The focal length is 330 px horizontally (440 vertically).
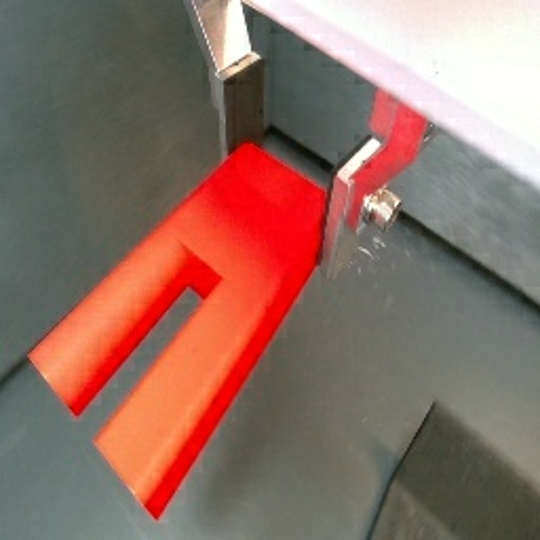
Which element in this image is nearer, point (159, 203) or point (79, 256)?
point (79, 256)

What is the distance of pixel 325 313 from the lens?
239mm

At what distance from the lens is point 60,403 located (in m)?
0.202

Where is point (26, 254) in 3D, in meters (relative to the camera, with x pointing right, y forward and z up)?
(-0.150, 0.207, 0.009)

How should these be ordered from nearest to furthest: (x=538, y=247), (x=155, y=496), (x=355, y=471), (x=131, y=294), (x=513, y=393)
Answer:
1. (x=155, y=496)
2. (x=131, y=294)
3. (x=355, y=471)
4. (x=513, y=393)
5. (x=538, y=247)

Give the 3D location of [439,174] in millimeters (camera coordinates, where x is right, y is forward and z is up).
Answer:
(140, 262, 59)

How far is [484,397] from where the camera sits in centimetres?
21.3

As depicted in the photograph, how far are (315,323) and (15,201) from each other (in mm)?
202

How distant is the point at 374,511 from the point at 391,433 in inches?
1.43

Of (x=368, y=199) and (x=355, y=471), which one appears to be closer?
(x=368, y=199)

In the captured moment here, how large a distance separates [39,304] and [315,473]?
19.0 centimetres

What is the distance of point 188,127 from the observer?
0.272 meters

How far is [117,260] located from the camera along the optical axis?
23.3cm

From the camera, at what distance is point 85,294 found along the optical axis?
0.746 feet

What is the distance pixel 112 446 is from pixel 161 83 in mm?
225

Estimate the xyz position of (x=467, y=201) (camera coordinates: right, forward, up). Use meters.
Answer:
(0.158, 0.254, 0.041)

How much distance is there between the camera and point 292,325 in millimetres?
232

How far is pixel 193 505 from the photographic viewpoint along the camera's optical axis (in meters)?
0.179

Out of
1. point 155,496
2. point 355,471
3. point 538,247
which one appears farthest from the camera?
point 538,247

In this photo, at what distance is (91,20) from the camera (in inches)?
8.93

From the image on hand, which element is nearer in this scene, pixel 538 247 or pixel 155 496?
pixel 155 496

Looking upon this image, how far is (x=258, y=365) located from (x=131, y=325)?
0.118m

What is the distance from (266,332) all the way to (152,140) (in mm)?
184
